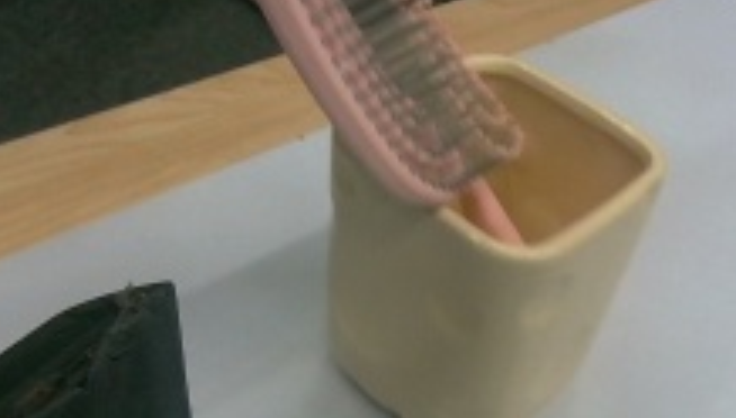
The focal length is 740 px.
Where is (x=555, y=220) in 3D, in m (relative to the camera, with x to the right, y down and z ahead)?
(0.069, 0.004, 0.261)

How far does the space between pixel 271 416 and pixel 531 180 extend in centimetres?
12.8

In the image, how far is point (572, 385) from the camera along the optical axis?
0.28 m

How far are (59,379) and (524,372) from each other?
17.3 cm

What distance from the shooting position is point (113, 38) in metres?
1.61

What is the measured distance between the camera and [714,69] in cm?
48.4

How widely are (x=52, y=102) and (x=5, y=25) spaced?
0.29 meters

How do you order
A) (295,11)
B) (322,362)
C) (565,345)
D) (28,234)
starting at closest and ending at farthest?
(295,11), (565,345), (322,362), (28,234)

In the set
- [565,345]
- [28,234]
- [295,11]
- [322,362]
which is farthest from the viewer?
[28,234]

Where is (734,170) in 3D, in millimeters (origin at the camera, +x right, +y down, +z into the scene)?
(211, -24, 401)

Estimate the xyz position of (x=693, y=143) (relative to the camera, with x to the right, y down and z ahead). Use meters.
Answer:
(0.194, -0.040, 0.419)

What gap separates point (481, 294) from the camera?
0.639 feet

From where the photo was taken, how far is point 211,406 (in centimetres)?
27.2

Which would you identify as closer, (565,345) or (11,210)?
(565,345)

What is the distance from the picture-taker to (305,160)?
38.0 centimetres

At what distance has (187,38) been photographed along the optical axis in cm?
163.5

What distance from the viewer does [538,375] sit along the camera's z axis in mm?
233

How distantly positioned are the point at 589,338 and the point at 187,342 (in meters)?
0.15

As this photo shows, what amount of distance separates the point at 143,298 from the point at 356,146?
0.284ft

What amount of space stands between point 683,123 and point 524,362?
0.922 feet

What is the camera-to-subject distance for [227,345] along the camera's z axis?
0.29 m

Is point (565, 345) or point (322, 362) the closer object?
point (565, 345)

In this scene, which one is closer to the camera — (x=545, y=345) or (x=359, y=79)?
(x=359, y=79)
